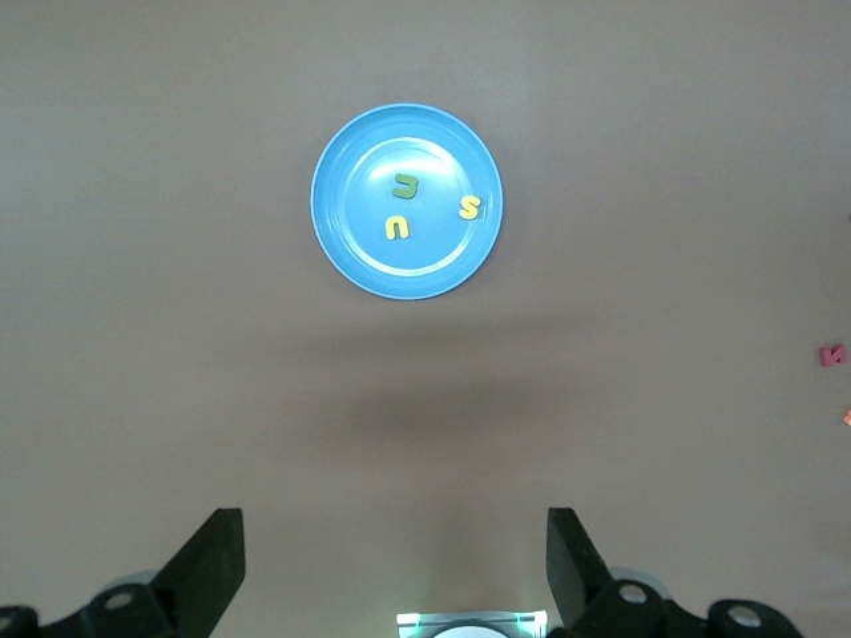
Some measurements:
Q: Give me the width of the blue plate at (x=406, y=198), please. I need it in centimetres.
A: 19.6 centimetres
